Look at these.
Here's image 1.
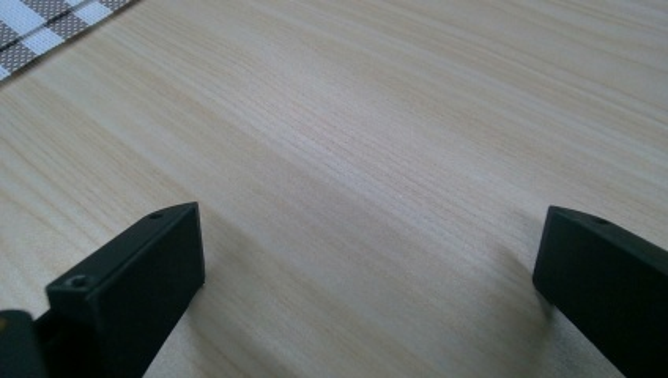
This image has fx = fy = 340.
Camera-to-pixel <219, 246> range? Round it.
roughly 0.10 m
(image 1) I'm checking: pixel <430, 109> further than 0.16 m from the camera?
no
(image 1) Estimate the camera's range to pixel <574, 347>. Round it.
roughly 0.09 m
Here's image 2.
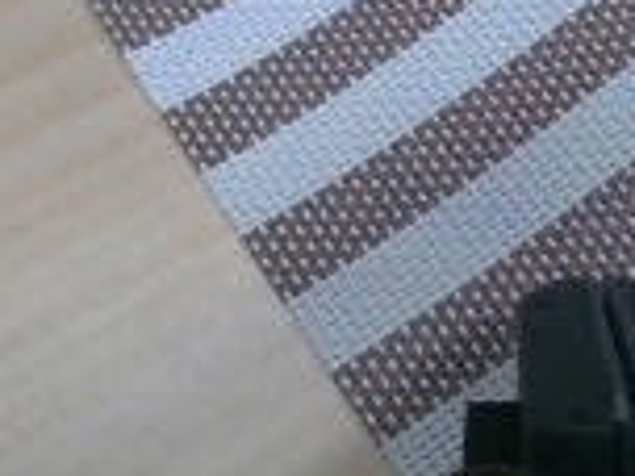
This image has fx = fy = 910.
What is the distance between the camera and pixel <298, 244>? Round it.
roughly 0.12 m
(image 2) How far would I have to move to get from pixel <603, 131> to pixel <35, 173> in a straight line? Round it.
roughly 0.08 m
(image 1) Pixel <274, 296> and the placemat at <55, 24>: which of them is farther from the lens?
the placemat at <55, 24>
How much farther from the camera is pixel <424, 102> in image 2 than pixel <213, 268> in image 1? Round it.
0.03 m
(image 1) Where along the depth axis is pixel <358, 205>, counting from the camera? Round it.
roughly 0.11 m
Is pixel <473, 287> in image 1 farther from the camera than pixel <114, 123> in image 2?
no
